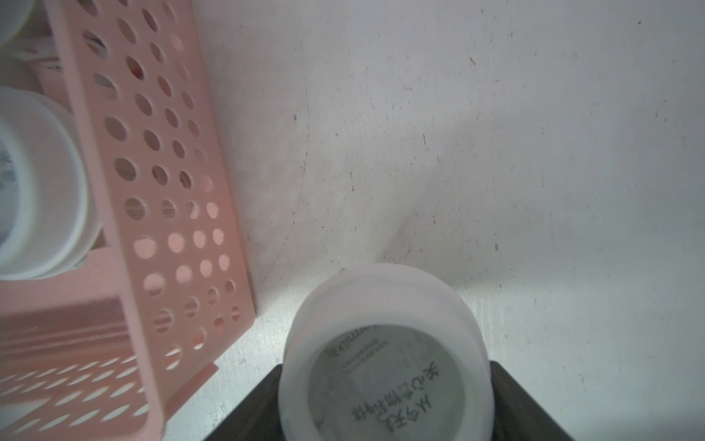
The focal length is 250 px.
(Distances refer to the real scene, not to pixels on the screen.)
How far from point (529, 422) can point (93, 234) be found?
16.4 centimetres

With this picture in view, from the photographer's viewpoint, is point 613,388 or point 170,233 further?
point 613,388

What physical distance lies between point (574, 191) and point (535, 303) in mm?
71

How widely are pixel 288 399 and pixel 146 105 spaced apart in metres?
0.131

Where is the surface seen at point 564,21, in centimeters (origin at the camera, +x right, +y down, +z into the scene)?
(11.7, -11.8, 14.8)

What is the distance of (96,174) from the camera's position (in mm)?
82

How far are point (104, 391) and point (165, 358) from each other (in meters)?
0.074

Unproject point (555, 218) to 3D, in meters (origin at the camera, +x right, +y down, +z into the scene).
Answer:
(0.118, -0.007, 0.156)

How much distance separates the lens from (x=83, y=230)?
3.82 inches

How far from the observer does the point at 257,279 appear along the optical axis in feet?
0.546

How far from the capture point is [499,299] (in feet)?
0.530

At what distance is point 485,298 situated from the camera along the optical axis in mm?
162

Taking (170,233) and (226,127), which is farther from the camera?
(226,127)

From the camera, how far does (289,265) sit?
0.165 m

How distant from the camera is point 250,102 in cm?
15.8

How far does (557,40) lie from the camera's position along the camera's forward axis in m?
0.149
